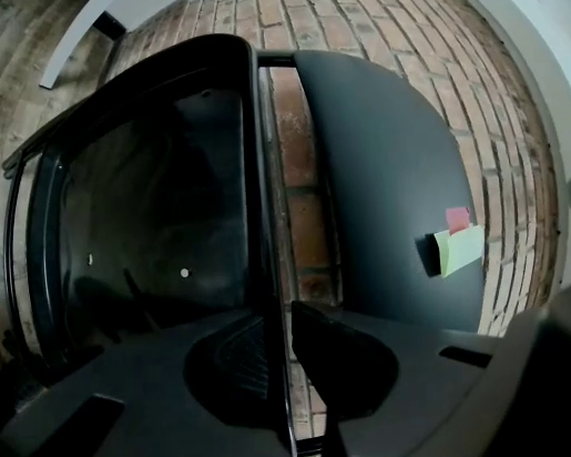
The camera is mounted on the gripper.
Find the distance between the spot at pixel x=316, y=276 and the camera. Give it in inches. In this image, the depth of the spot at pixel x=316, y=276 is roughly 9.1 in.
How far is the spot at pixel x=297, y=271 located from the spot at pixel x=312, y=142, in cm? The direct distance between the spot at pixel x=297, y=271 and the spot at pixel x=312, y=142 works out to 18.3 cm.
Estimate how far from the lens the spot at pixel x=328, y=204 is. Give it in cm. The z-distance from the camera to the spot at pixel x=328, y=204 is 21.8 cm.
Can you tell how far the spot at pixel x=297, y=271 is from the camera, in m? In this image, the depth of the spot at pixel x=297, y=271 is roughly 0.234 m.
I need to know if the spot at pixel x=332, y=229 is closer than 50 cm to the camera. yes
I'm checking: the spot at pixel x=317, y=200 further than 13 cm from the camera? yes
